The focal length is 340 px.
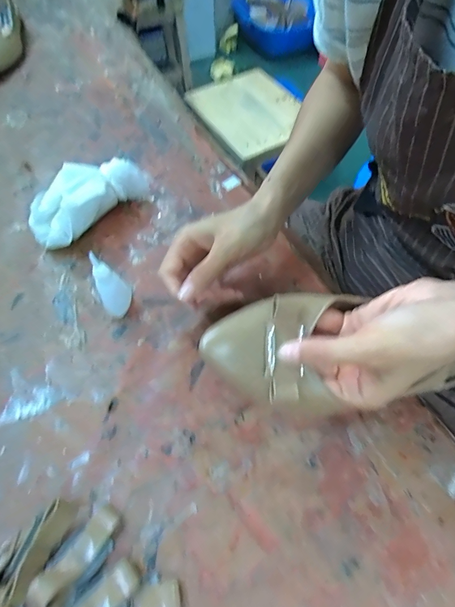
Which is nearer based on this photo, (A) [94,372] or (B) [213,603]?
(B) [213,603]

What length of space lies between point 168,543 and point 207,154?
44.9cm

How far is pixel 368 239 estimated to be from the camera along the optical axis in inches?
15.61

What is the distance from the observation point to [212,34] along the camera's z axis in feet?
5.88

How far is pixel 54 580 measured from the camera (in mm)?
229

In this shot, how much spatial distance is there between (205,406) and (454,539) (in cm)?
20.8

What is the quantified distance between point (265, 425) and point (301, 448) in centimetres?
3.5

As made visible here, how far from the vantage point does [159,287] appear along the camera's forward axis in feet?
1.22

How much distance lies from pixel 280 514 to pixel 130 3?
3.280ft

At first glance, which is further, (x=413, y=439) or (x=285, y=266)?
(x=285, y=266)

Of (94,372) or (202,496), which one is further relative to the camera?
(94,372)

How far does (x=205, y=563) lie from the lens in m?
0.25

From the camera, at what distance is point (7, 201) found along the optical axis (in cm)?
45.8

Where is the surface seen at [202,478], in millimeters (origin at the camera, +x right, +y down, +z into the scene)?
(-20, 141, 274)

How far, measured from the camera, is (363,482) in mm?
269

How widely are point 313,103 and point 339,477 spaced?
1.195ft

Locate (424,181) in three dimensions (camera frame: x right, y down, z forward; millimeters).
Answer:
(135, -83, 233)

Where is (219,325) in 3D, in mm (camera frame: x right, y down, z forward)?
(-6, 15, 231)

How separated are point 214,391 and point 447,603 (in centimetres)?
21.9

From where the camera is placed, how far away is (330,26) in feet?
0.97

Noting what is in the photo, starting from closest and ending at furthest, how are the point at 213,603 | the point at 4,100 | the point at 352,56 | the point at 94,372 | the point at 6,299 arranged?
the point at 213,603 < the point at 352,56 < the point at 94,372 < the point at 6,299 < the point at 4,100

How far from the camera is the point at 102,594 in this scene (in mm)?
229

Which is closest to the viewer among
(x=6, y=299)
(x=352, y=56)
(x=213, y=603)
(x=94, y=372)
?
(x=213, y=603)
